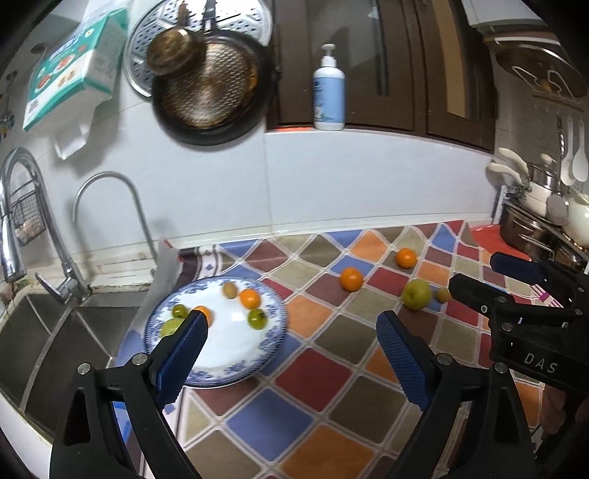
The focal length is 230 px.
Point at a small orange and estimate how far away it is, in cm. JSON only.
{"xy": [350, 280], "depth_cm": 35.5}
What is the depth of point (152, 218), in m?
0.418
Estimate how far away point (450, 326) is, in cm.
27.6
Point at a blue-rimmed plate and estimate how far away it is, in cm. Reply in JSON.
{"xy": [236, 350], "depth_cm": 27.3}
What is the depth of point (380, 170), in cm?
43.8
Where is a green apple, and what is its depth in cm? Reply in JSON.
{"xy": [416, 296], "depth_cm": 30.3}
